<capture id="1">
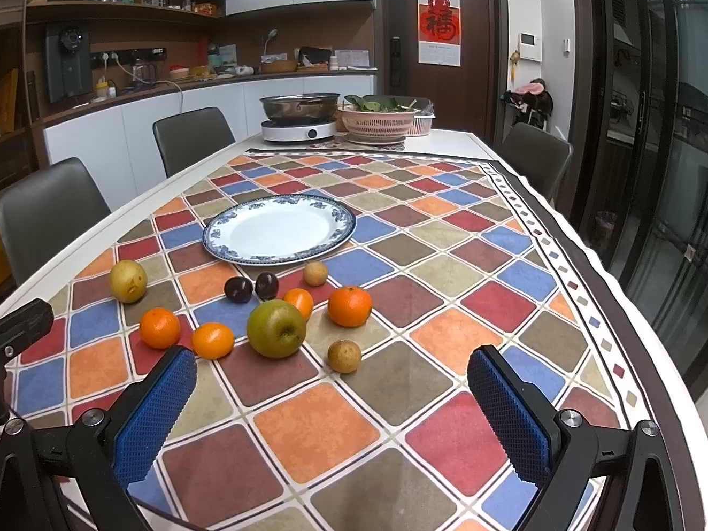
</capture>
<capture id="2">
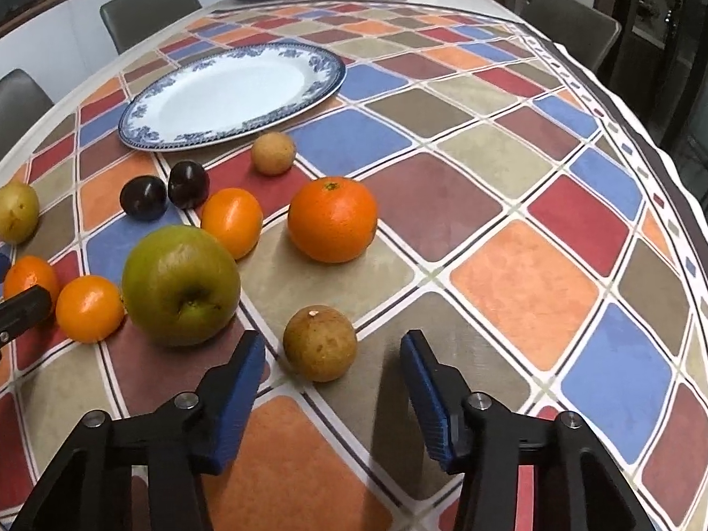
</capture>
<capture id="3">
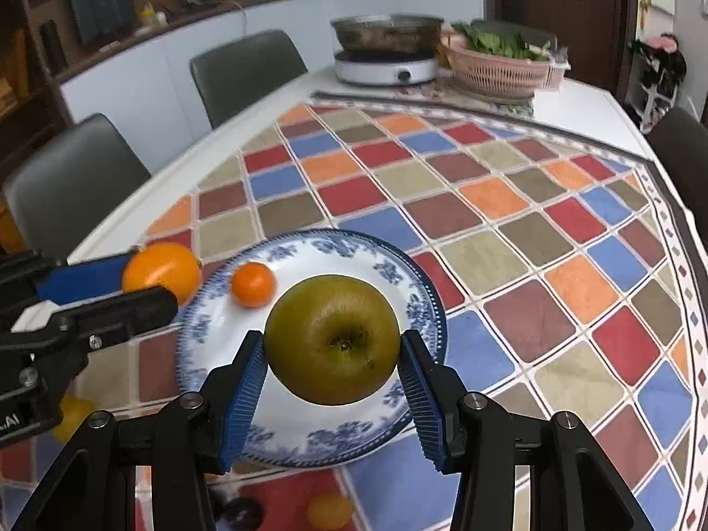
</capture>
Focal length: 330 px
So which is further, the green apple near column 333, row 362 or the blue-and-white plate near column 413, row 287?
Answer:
The blue-and-white plate
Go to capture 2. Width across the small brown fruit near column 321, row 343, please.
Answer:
2.7 centimeters
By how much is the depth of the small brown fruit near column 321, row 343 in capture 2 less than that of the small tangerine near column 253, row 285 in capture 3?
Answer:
15.8 centimeters
